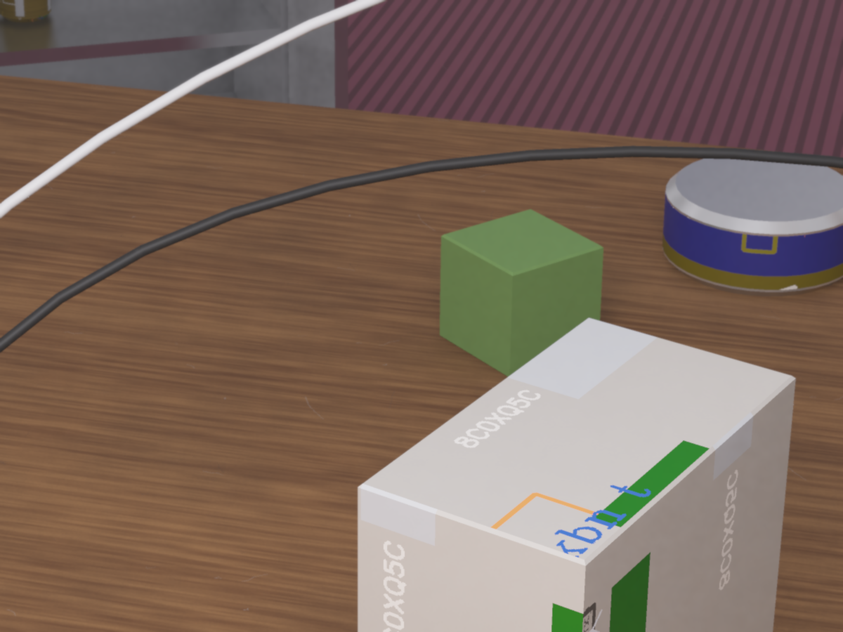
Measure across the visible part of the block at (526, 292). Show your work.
True span: about 6.5 cm
Opposite edges: (440, 291), (601, 294)
Span in the image = sqrt((601 - 440)^2 + (294 - 291)^2) = 161 px
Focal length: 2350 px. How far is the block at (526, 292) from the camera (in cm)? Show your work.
Distance = focal length * true span / span in the image = 2350 * 6.5 / 161 = 94.9 cm
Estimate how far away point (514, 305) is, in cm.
92.1
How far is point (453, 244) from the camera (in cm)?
94.2
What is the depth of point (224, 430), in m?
0.894
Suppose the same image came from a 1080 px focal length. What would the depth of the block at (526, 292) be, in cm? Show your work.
Distance = focal length * true span / span in the image = 1080 * 6.5 / 161 = 43.6 cm
